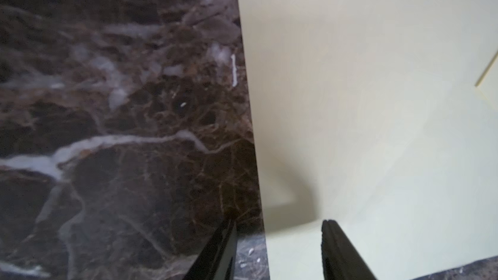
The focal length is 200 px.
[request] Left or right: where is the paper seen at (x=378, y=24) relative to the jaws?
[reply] For alignment with the paper seen at (x=378, y=24), the direction of travel is right.
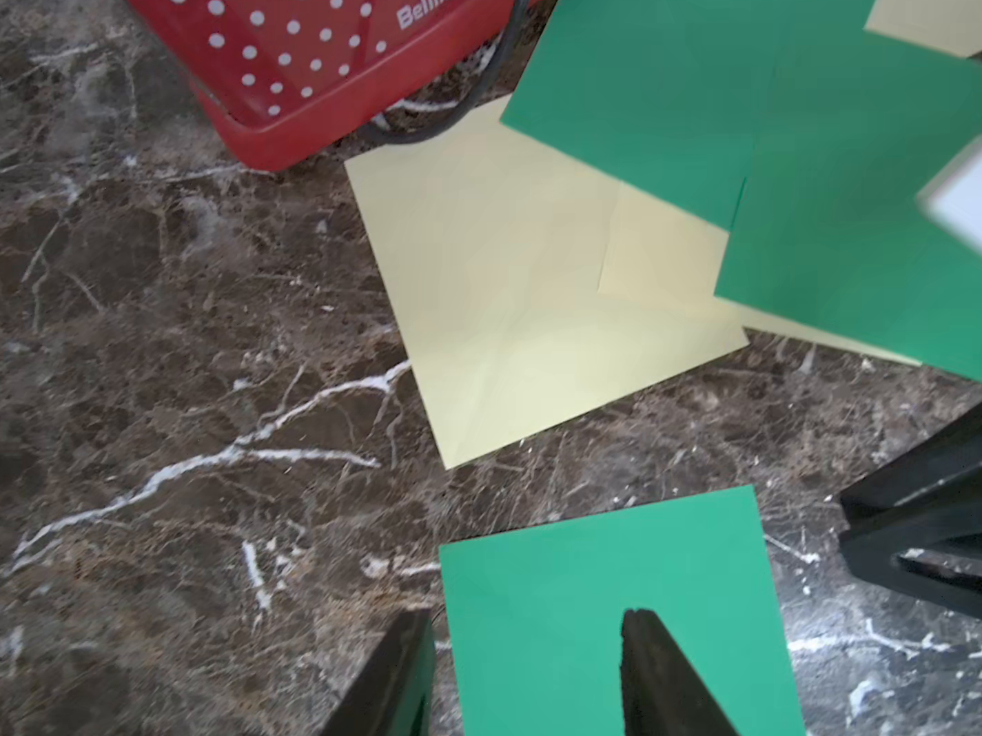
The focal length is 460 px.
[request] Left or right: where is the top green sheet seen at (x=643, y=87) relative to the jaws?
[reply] For alignment with the top green sheet seen at (x=643, y=87), the direction of travel is right.
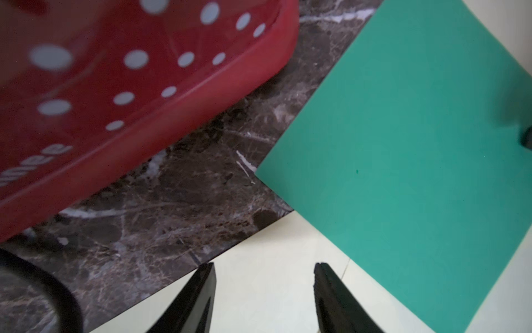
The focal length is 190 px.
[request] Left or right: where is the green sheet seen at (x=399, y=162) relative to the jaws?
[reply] For alignment with the green sheet seen at (x=399, y=162), the direction of travel is right.
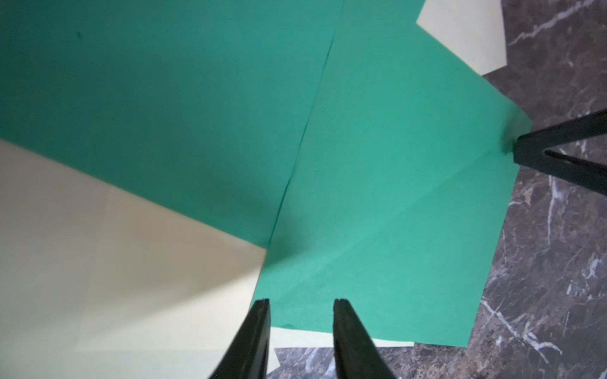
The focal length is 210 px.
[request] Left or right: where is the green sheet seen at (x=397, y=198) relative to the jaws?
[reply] For alignment with the green sheet seen at (x=397, y=198), the direction of travel is right.
